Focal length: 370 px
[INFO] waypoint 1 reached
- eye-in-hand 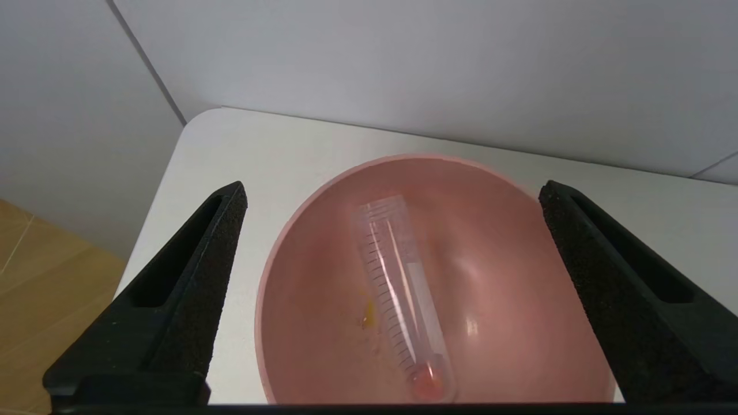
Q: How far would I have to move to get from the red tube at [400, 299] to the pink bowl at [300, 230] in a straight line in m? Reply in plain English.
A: That's roughly 0.08 m.
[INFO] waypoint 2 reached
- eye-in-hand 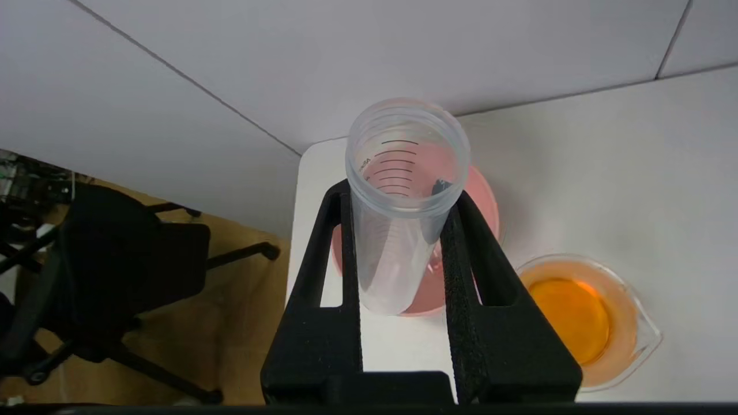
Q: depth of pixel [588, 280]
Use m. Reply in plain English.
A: Its depth is about 0.31 m.
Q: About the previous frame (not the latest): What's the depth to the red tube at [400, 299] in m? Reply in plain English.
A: The red tube at [400, 299] sits about 0.22 m away.
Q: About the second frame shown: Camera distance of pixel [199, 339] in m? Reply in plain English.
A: Approximately 1.46 m.
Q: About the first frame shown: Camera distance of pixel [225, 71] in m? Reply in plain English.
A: That's 0.24 m.
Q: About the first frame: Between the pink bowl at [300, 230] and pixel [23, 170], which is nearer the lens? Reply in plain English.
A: The closer one is the pink bowl at [300, 230].
